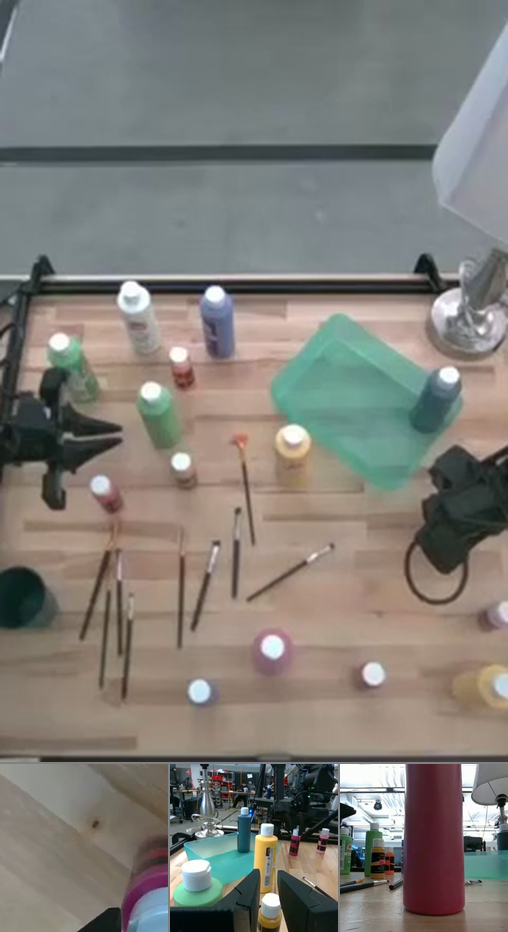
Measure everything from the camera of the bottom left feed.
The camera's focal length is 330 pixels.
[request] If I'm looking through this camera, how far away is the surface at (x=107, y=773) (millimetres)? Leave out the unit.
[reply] 179
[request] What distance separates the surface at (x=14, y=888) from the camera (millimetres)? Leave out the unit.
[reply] 206
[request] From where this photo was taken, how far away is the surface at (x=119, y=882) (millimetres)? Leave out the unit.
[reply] 191
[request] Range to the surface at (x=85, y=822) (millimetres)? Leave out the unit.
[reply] 188
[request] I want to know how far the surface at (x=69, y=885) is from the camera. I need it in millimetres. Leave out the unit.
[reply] 198
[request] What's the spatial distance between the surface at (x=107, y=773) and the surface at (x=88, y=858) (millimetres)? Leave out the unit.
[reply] 48
